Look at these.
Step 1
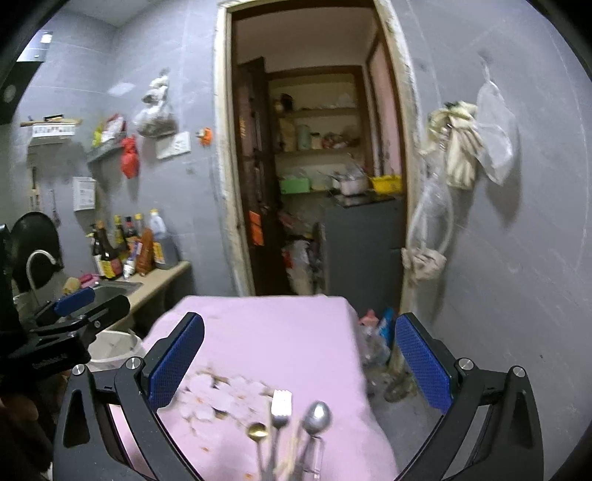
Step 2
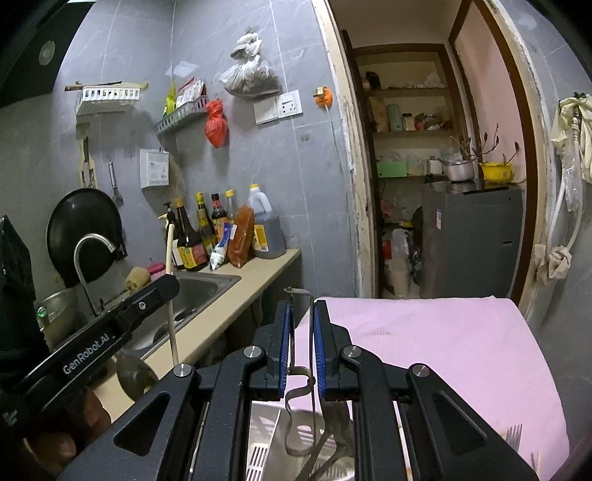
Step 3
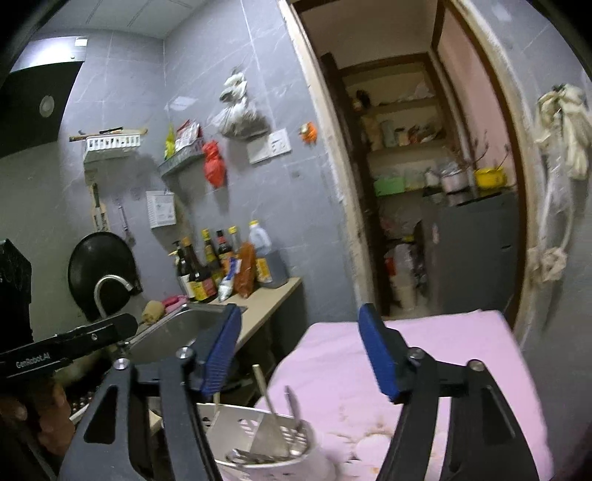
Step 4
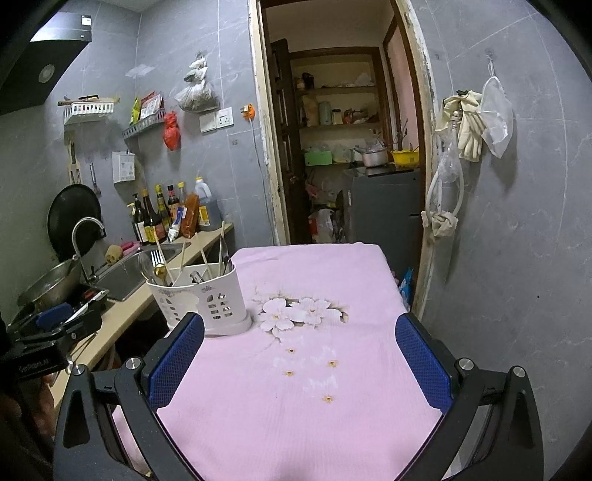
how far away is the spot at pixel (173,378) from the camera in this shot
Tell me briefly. Roughly 71 mm.
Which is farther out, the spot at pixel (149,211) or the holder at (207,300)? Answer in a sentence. The spot at pixel (149,211) is further away.
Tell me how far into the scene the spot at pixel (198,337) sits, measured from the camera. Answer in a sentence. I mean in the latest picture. The spot at pixel (198,337) sits about 99 mm away.
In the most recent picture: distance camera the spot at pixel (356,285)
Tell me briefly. 517 mm.
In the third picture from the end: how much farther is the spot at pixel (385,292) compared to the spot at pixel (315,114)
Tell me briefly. 1065 mm more distance.
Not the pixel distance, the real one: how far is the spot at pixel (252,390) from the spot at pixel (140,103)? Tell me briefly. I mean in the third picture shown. 1439 mm
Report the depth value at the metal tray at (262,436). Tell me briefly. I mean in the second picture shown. Around 171 mm.
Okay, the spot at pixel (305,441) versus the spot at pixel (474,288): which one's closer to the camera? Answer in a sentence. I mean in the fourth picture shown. The spot at pixel (305,441) is the nearer one.
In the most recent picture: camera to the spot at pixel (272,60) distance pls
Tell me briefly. Around 851 mm.
